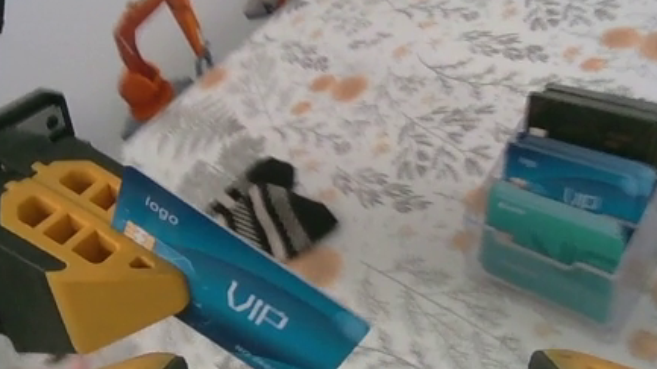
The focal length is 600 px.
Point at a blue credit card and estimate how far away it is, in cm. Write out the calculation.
Pixel: (240, 310)
Edge pixels: (116, 214), (340, 365)
Size in the image = √((340 - 116)² + (365 - 214)²) = 270 px
True size ≈ 8.4 cm
Distance = focal length · true size / size in the image = 600 · 8.4 / 270 = 18.7 cm
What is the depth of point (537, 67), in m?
0.53
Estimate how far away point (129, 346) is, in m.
0.49
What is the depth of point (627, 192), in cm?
34.2
